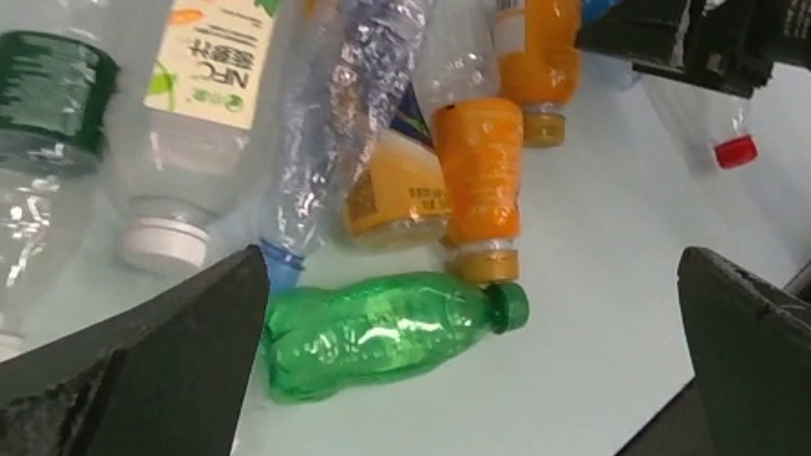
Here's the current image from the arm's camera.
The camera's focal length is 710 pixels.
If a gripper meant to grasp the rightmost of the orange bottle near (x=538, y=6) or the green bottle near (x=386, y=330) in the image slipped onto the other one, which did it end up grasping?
The green bottle.

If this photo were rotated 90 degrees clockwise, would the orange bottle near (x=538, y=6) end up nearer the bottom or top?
Bottom.

